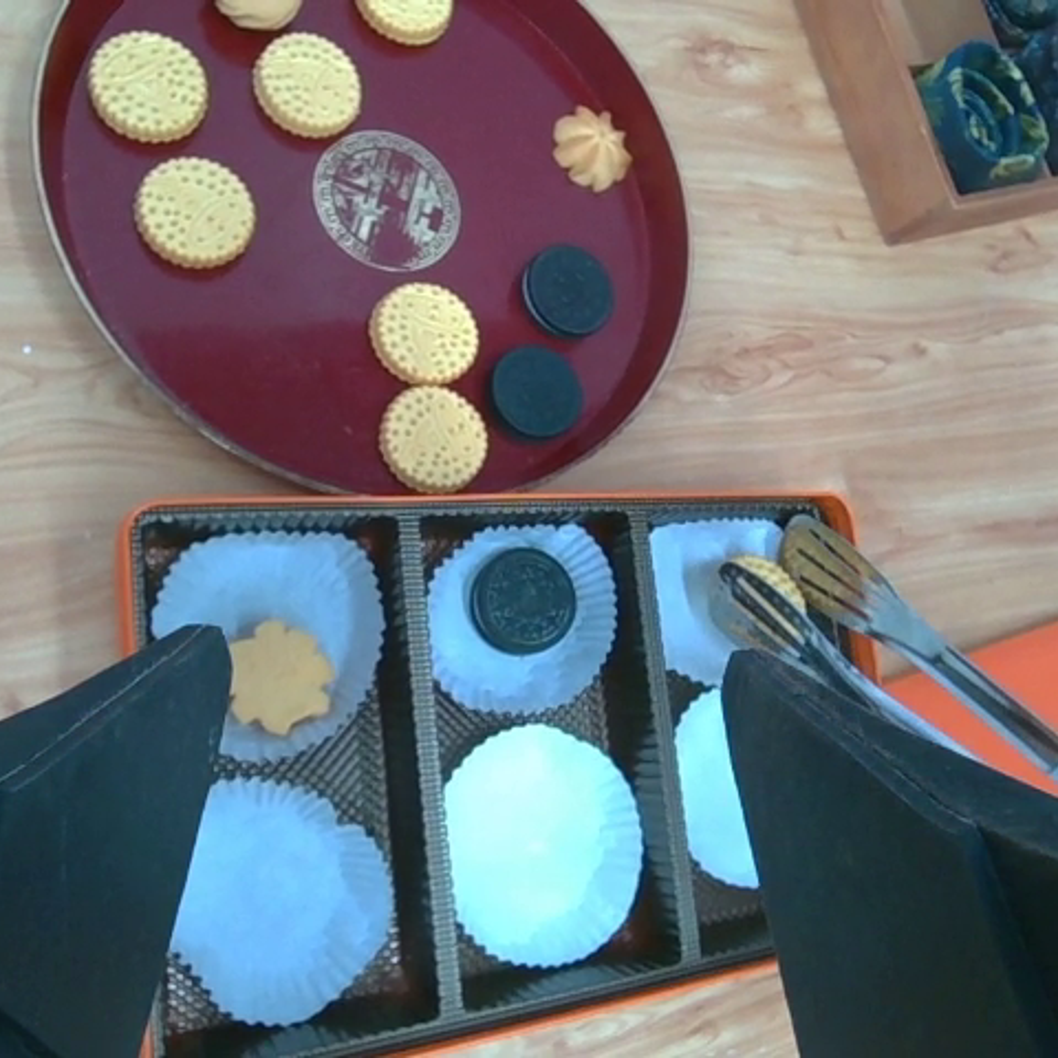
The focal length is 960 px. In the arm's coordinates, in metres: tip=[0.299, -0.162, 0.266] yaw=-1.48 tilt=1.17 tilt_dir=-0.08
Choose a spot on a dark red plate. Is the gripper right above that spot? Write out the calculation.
Dark red plate: pixel (274, 331)
Going straight down, the gripper lands at: (254, 732)
Gap right in the image ~ -0.004 m
Gap up in the image ~ 0.169 m
Image right, in the arm's axes = (cos(yaw), sin(yaw)) = (cos(-1.48), sin(-1.48)) = (0.091, -0.996)
Image up, in the arm's axes = (-sin(yaw), cos(yaw)) = (0.996, 0.091)
Move = gap right * image right + gap up * image up = -0.004 * (0.091, -0.996) + 0.169 * (0.996, 0.091) = (0.168, 0.019) m
Target = tip + move = (0.299, -0.162) + (0.168, 0.019) = (0.467, -0.143) m
Length of the move = sqrt(0.168**2 + 0.019**2) = 0.169 m
Lined up (within 0.02 m)? 0.169 >= 0.02, so no
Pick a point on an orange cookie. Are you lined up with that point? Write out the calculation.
Orange cookie: pixel (281, 675)
Going straight down, the gripper lands at: (254, 732)
Gap right in the image ~ 0.008 m
Gap up in the image ~ 0.022 m
Image right, in the arm's axes = (cos(yaw), sin(yaw)) = (cos(-1.48), sin(-1.48)) = (0.091, -0.996)
Image up, in the arm's axes = (-sin(yaw), cos(yaw)) = (0.996, 0.091)
Move = gap right * image right + gap up * image up = 0.008 * (0.091, -0.996) + 0.022 * (0.996, 0.091) = (0.023, -0.006) m
Target = tip + move = (0.299, -0.162) + (0.023, -0.006) = (0.322, -0.168) m
Length of the move = sqrt(0.023**2 + (-0.006)**2) = 0.024 m
Lined up (within 0.02 m)? 0.024 >= 0.02, so no
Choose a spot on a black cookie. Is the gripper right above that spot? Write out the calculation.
Black cookie: pixel (523, 600)
Going straight down, the gripper lands at: (254, 732)
Gap right in the image ~ 0.110 m
Gap up in the image ~ 0.060 m
Image right, in the arm's axes = (cos(yaw), sin(yaw)) = (cos(-1.48), sin(-1.48)) = (0.091, -0.996)
Image up, in the arm's axes = (-sin(yaw), cos(yaw)) = (0.996, 0.091)
Move = gap right * image right + gap up * image up = 0.110 * (0.091, -0.996) + 0.060 * (0.996, 0.091) = (0.070, -0.104) m
Target = tip + move = (0.299, -0.162) + (0.070, -0.104) = (0.369, -0.266) m
Length of the move = sqrt(0.070**2 + (-0.104)**2) = 0.125 m
Lined up (within 0.02 m)? 0.125 >= 0.02, so no
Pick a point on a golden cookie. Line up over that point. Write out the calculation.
Golden cookie: pixel (774, 578)
Going straight down, the gripper lands at: (254, 732)
Gap right in the image ~ 0.236 m
Gap up in the image ~ 0.080 m
Image right, in the arm's axes = (cos(yaw), sin(yaw)) = (cos(-1.48), sin(-1.48)) = (0.091, -0.996)
Image up, in the arm's axes = (-sin(yaw), cos(yaw)) = (0.996, 0.091)
Move = gap right * image right + gap up * image up = 0.236 * (0.091, -0.996) + 0.080 * (0.996, 0.091) = (0.101, -0.228) m
Target = tip + move = (0.299, -0.162) + (0.101, -0.228) = (0.400, -0.390) m
Length of the move = sqrt(0.101**2 + (-0.228)**2) = 0.249 m
Already lined up (within 0.02 m)? 0.249 >= 0.02, so no
